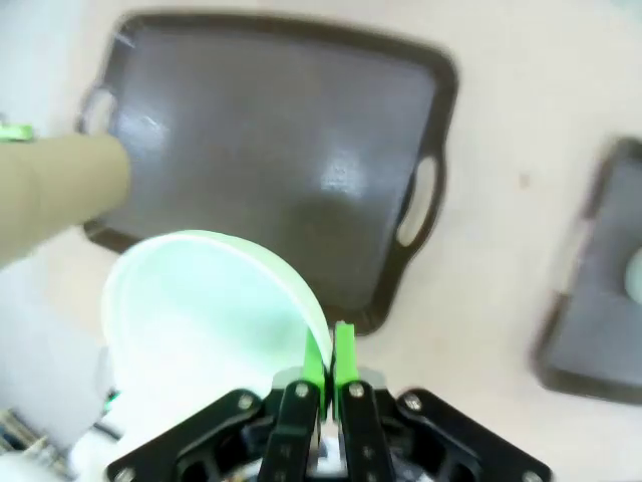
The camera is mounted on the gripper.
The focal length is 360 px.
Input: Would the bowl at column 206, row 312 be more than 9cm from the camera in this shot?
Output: yes
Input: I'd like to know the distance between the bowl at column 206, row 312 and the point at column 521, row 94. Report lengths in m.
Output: The distance is about 0.334m.
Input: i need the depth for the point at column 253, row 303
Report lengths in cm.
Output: The point at column 253, row 303 sits about 15.8cm away.
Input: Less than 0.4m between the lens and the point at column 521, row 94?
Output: yes
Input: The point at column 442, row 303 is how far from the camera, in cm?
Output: Roughly 35.7cm from the viewpoint.
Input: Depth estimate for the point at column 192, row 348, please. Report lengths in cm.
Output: 16.2cm from the camera.
